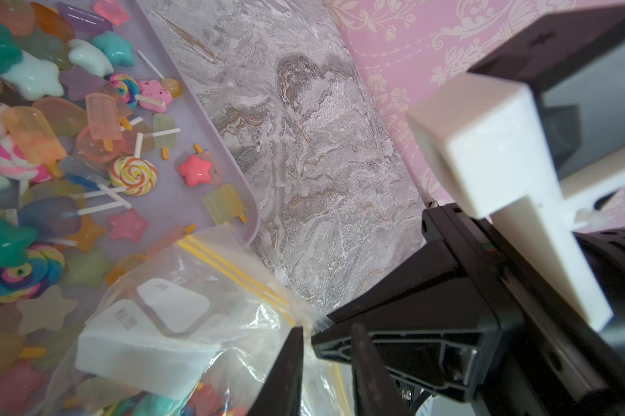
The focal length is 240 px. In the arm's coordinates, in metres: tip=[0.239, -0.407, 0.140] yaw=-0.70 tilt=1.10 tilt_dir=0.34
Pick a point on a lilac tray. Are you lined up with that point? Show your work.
Lilac tray: at (172, 204)
Spot straight below the gripper: (210, 325)
Offset right in the picture ~ -0.045 m
Offset up in the picture ~ 0.078 m
Picture right, in the arm's axes = (cos(yaw), sin(yaw)) = (cos(-0.70), sin(-0.70)) = (0.765, -0.644)
Picture up, in the arm's axes = (-sin(yaw), cos(yaw)) = (0.644, 0.765)
Move = offset right * picture right + offset up * picture up = -0.045 * (0.765, -0.644) + 0.078 * (0.644, 0.765) = (0.016, 0.089) m
Target = tip + move = (0.239, -0.407) + (0.016, 0.089) = (0.255, -0.318) m
Distance to move = sqrt(0.016**2 + 0.089**2) = 0.090 m
Lined up (within 0.02 m)? 0.090 >= 0.02, so no
